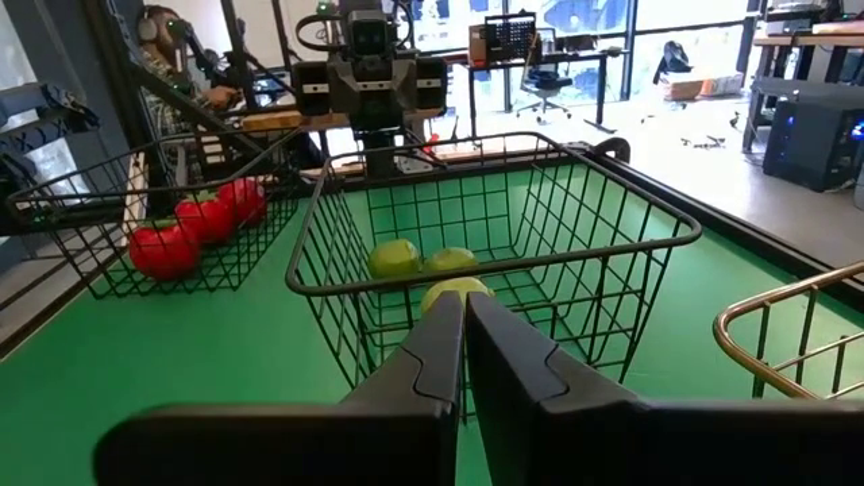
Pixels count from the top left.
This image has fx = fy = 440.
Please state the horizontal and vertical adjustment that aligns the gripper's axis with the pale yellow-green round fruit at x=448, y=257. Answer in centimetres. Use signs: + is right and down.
(0.3, 9.9)
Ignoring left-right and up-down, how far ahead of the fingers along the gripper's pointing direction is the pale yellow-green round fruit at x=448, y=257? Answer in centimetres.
28.4
